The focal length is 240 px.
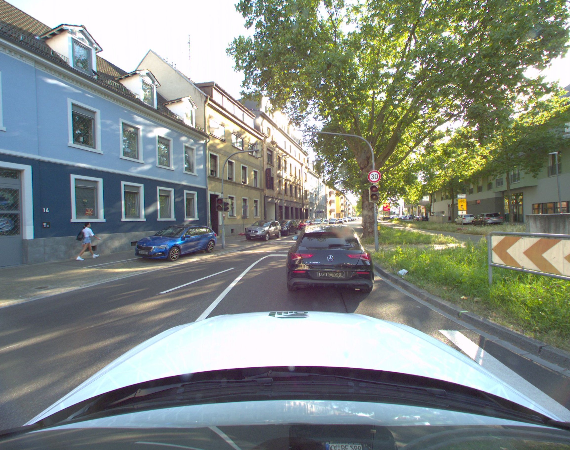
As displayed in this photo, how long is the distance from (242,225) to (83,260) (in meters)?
14.7

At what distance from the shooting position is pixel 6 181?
8808 millimetres

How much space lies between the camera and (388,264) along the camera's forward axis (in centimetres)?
730

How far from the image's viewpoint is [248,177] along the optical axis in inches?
1004

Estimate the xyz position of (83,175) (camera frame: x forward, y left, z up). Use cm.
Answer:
(1103, 932, 226)

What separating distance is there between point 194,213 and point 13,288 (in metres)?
11.9

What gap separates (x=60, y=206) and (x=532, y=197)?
43.0 m

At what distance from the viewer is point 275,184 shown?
1267 inches

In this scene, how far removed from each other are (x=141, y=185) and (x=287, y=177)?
83.9 feet

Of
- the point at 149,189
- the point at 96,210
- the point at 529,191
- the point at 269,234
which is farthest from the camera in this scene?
the point at 529,191

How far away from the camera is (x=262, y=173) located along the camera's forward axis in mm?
28696

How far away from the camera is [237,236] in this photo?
22.6m

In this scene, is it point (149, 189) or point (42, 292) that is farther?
point (149, 189)

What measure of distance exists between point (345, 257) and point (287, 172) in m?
33.9

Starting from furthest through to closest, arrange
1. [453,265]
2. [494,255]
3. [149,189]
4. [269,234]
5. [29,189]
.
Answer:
[269,234] → [149,189] → [29,189] → [453,265] → [494,255]

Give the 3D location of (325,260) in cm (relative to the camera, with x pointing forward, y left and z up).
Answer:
(443, -73, -65)

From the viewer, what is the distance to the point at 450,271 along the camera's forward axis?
208 inches

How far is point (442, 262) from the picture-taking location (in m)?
5.76

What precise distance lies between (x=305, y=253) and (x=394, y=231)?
1967 centimetres

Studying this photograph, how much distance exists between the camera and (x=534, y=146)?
21.5 meters

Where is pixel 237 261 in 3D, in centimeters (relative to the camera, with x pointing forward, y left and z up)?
(950, 188, -143)

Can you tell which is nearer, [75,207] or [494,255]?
[494,255]

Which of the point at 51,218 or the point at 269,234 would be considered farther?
the point at 269,234
